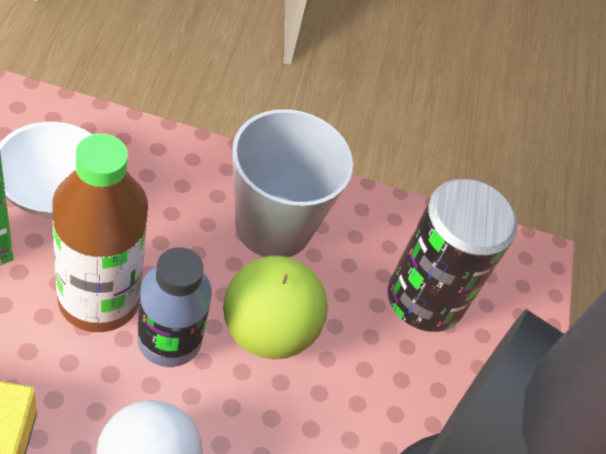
### distance from camera to the surface at 54,155, in cm? No need to be exact. Spell it out.
Seventy-six centimetres

### Find the depth of the bottle near 99,237. Measure in cm. No need to be exact. Spell it out.
Fifty-nine centimetres

### From this vantage point, how far off is the cup near 287,172, in cm? No need to be exact. Spell it out.
Seventy-six centimetres

